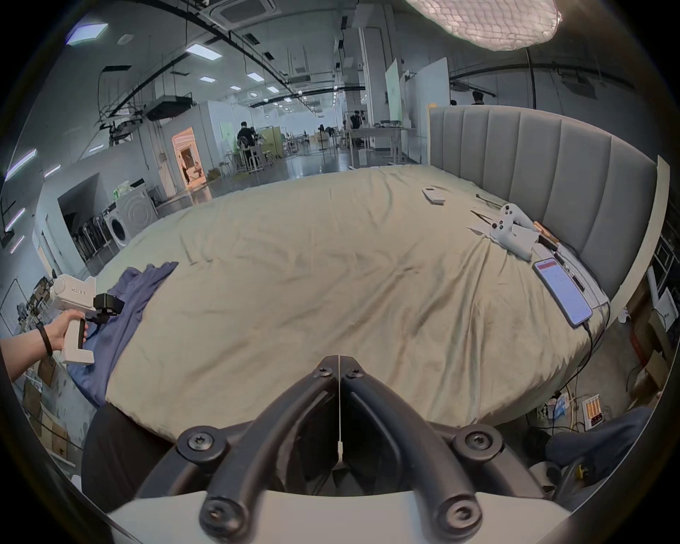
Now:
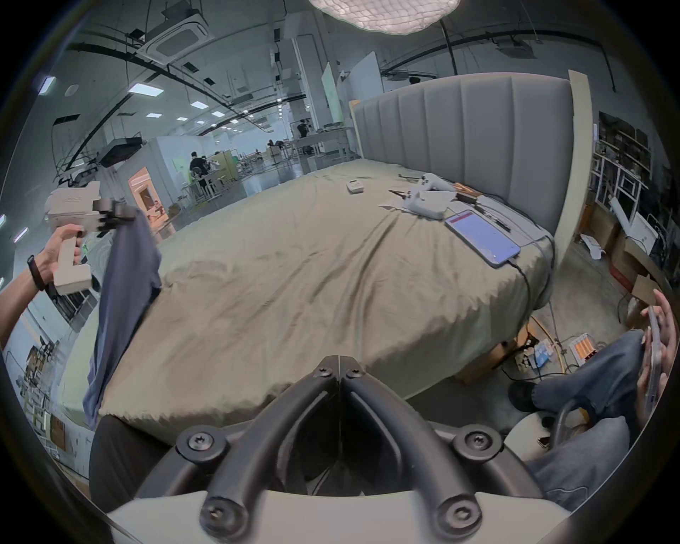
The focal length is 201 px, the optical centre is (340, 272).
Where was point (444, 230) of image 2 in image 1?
[533, 274]
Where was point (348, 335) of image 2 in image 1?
[464, 385]
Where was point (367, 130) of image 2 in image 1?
[442, 137]
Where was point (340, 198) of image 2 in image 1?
[420, 206]
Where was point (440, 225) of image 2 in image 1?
[528, 267]
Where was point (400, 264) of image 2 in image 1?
[502, 306]
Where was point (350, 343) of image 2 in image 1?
[466, 394]
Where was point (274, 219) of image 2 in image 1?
[344, 210]
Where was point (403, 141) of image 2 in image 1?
[484, 160]
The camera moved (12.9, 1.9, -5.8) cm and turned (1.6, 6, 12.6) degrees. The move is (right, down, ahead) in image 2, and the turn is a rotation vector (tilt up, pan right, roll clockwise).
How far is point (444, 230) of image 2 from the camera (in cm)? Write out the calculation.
In image 1: (533, 274)
Lens distortion: too large to triangulate
Depth ≈ 36.9 cm
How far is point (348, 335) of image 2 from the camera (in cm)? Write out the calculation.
In image 1: (464, 385)
Lens distortion: too large to triangulate
Depth ≈ 23.6 cm
